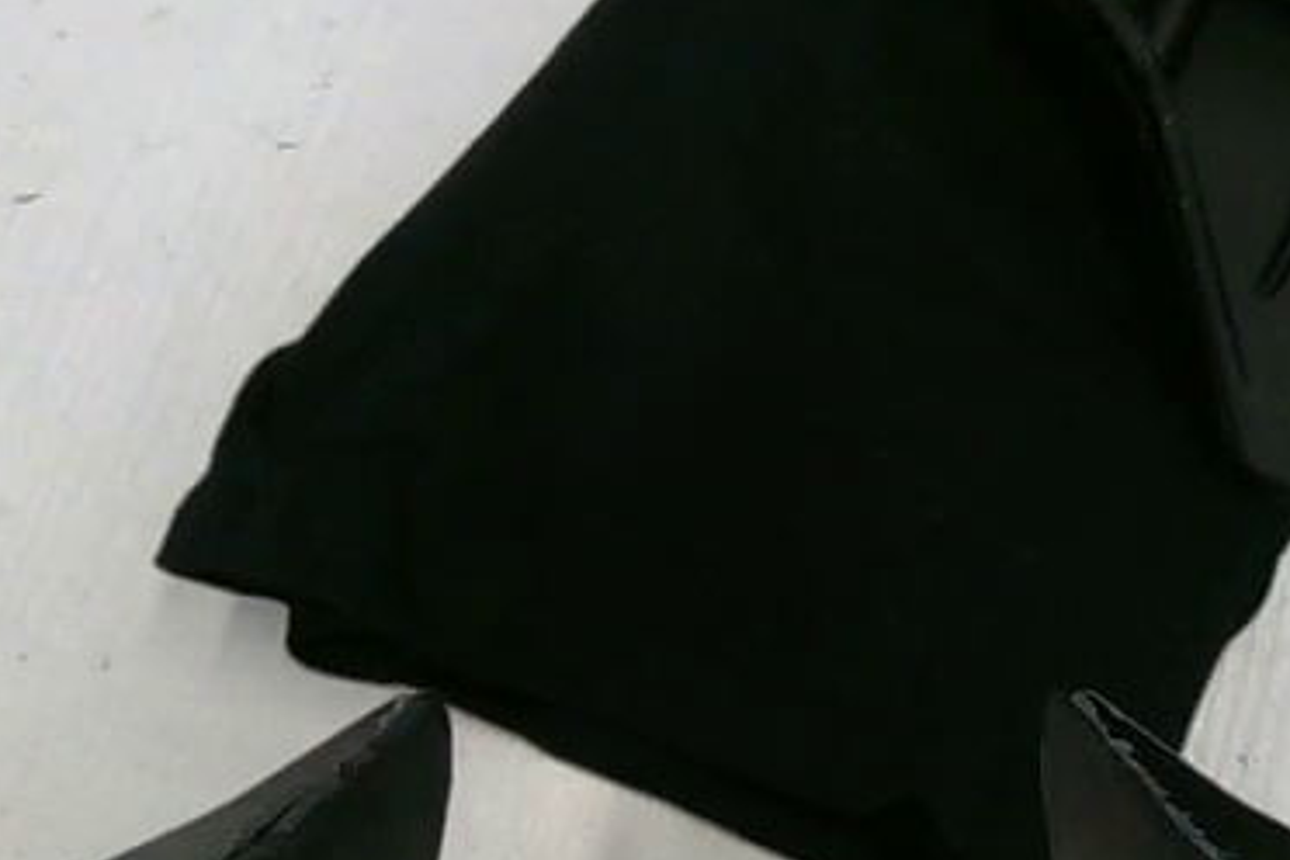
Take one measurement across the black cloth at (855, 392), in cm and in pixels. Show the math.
Real size ≈ 18.1 cm
Opposite edges: (485, 136), (1221, 645)
Size in pixels = √((1221 − 485)² + (645 − 136)²) = 895 px
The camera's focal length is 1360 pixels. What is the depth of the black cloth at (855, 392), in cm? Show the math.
Distance from the camera = focal length × real size ÷ size in pixels = 1360 × 18.1 ÷ 895 = 27.5 cm
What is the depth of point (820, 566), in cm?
25.9
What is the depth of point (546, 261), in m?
0.270
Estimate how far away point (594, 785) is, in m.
0.252
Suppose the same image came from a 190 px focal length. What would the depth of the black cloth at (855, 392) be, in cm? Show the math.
Distance from the camera = focal length × real size ÷ size in pixels = 190 × 18.1 ÷ 895 = 3.8 cm
